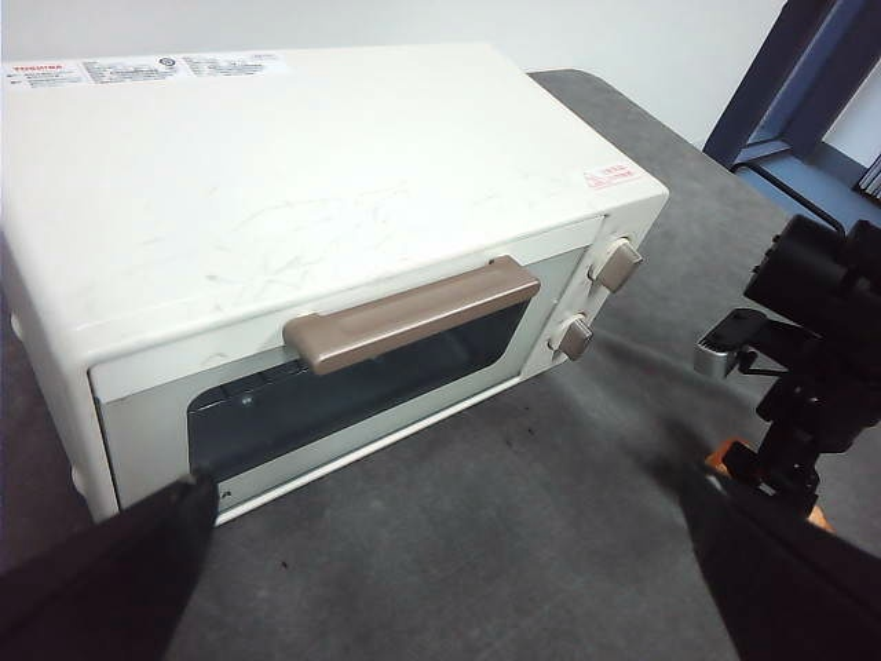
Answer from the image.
The off-center distance of the beige handle at pixel (344, 338) from the gripper centerline is forty-six millimetres to the left.
Along the gripper's pointing direction, the beige handle at pixel (344, 338) lies ahead of the fingertips by one hundred forty-four millimetres.
